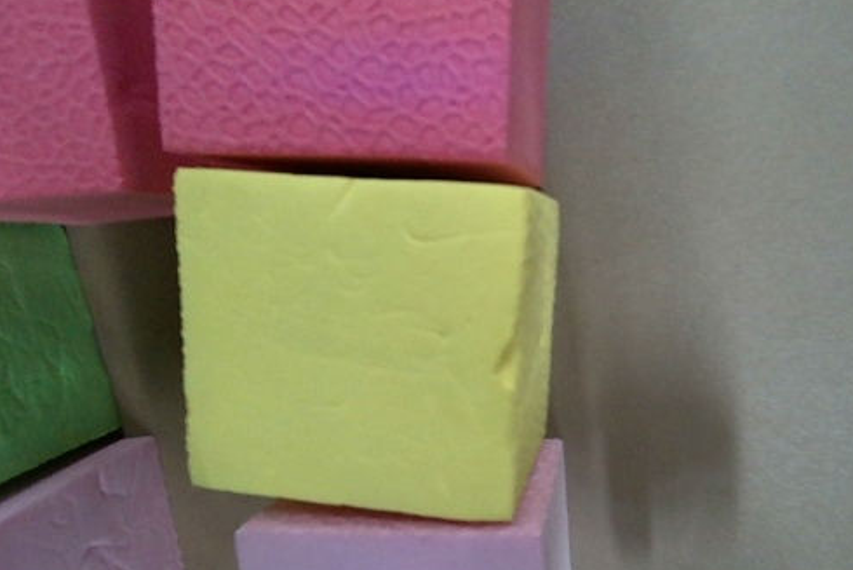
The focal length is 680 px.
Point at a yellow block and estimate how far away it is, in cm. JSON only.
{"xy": [366, 316], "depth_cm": 11.4}
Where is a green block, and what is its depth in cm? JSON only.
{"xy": [33, 394], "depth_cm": 16.2}
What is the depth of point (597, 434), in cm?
17.2
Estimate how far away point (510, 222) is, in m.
0.11
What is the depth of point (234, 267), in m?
0.12
